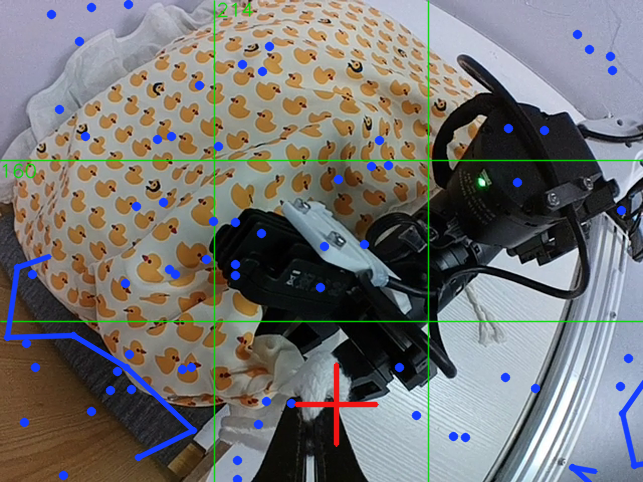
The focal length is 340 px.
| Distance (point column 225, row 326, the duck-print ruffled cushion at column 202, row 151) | 5.1 inches |
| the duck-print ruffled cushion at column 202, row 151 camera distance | 9.2 inches |
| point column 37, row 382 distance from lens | 7.2 inches |
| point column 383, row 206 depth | 9.5 inches |
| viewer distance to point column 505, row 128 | 4.8 inches |
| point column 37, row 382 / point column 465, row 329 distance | 17.2 inches |
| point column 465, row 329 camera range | 14.7 inches |
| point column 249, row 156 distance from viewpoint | 8.1 inches |
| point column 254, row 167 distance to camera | 7.9 inches |
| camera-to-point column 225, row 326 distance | 6.6 inches |
